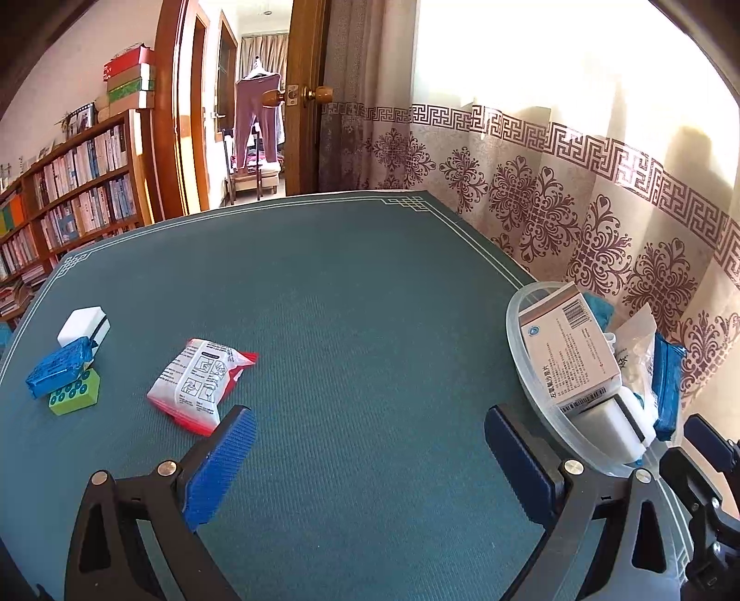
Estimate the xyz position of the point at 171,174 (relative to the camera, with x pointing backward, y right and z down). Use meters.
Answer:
(-0.994, -0.985, -0.738)

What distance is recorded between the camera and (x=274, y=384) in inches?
7.42

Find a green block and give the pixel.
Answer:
(77, 393)

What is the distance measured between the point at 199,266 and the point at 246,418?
262mm

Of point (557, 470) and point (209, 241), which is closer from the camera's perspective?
point (557, 470)

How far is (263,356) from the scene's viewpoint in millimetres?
205

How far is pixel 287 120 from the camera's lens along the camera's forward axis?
531 mm

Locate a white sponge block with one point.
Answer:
(86,326)

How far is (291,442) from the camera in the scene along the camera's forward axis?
0.159 meters

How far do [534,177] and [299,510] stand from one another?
541 millimetres

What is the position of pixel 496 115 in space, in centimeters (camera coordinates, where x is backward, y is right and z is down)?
(-32.8, 19.6, -33.1)

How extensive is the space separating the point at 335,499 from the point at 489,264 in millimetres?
316

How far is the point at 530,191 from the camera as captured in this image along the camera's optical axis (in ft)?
1.321

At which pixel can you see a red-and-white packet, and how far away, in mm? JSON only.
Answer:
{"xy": [199, 384], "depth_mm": 152}

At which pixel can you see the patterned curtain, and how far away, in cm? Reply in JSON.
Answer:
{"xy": [578, 194], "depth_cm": 28.3}

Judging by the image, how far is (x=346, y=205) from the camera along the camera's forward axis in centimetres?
44.0

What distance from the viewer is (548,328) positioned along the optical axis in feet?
0.643

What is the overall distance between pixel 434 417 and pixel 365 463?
2.22 inches

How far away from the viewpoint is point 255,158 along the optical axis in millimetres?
2476

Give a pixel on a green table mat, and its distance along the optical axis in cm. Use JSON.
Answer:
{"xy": [352, 286], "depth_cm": 27.7}

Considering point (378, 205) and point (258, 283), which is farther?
point (378, 205)

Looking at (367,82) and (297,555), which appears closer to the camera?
(297,555)
